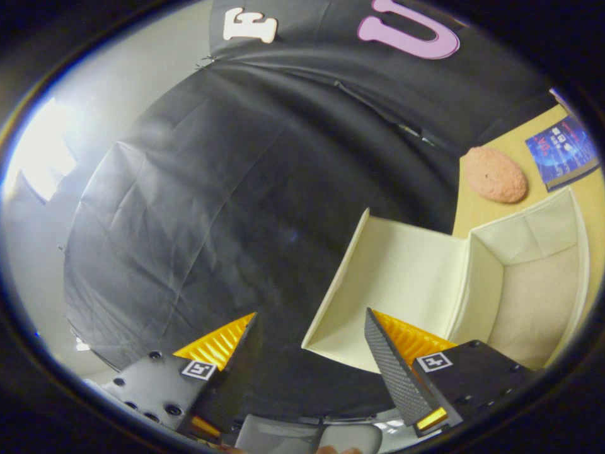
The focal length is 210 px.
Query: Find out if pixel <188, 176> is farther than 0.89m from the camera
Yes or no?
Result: No.
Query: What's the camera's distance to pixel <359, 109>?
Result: 63.7cm.
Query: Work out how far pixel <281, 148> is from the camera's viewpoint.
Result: 58.1cm.
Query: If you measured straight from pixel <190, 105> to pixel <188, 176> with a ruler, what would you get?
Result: 37.4cm.
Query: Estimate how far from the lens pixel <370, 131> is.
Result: 64.4cm.
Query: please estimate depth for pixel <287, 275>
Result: 51.9cm.
